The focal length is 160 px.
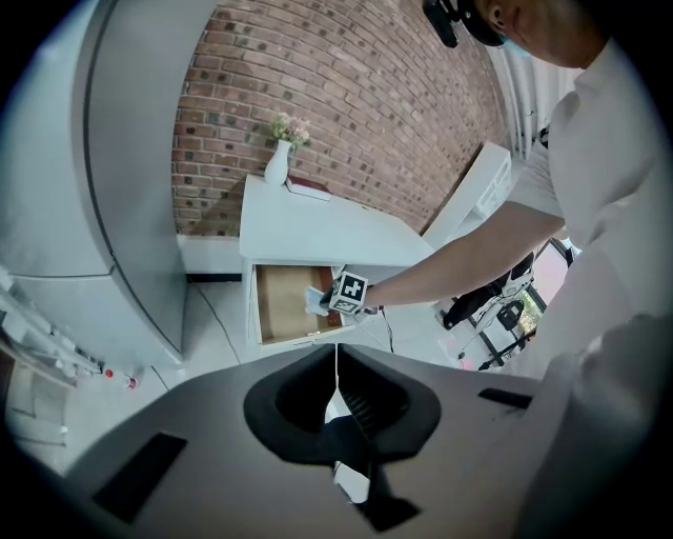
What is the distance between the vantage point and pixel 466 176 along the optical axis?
4.379 ft

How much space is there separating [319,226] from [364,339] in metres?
1.050

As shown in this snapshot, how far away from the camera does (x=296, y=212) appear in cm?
60.0

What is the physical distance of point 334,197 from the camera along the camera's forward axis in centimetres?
100.0

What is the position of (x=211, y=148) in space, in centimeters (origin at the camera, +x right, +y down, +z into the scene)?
(-60.1, -56.0, 52.7)

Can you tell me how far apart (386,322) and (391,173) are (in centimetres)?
134.5

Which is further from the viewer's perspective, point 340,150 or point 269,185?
point 340,150

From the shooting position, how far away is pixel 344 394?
9.6cm

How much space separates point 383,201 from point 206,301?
1.555 meters

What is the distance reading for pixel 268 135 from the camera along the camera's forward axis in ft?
1.996

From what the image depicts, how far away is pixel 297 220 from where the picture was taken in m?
0.554

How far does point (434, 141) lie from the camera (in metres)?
0.984

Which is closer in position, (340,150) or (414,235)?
(340,150)

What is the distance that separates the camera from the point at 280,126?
0.530 metres

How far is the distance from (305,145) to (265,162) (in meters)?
0.231

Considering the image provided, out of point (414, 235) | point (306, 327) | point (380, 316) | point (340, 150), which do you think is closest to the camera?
point (306, 327)

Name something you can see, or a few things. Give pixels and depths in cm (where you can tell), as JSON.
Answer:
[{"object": "small white vase", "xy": [277, 162], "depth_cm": 64.1}, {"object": "brick wall", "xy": [347, 94]}]

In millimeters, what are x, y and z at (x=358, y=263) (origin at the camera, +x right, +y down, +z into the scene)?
(68, -11, 551)
